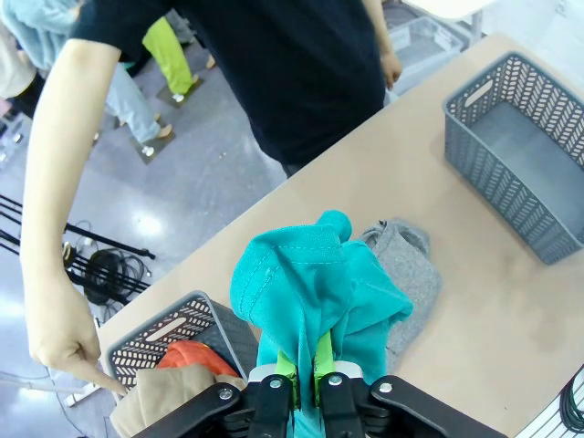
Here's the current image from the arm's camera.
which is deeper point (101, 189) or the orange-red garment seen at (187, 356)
point (101, 189)
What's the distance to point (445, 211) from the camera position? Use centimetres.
50.3 cm
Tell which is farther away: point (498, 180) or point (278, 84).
point (278, 84)
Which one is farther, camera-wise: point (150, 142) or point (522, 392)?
point (150, 142)
